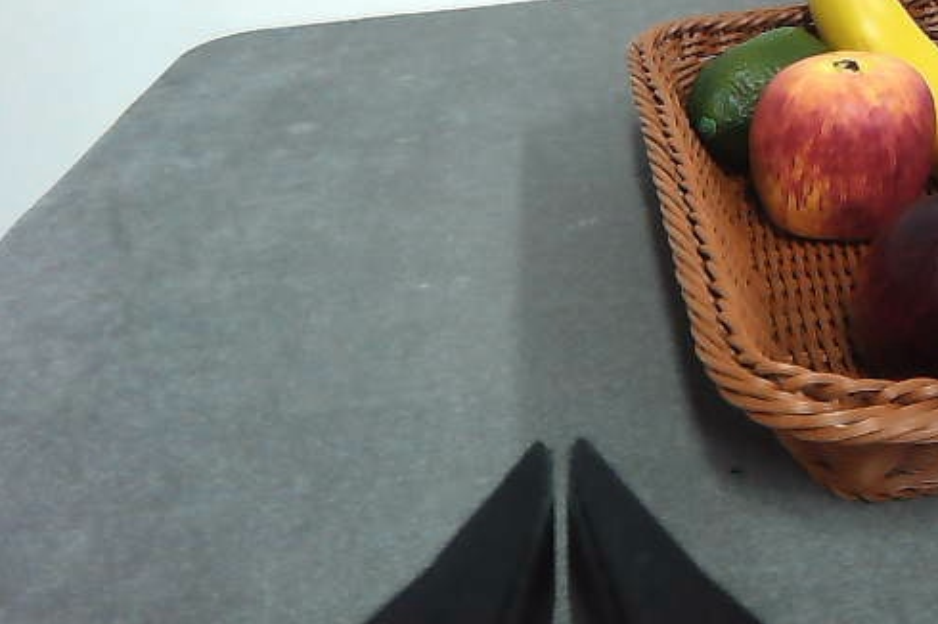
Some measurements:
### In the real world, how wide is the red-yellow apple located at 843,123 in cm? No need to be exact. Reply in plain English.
I'd say 7 cm.

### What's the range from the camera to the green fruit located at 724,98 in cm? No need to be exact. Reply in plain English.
38 cm, roughly.

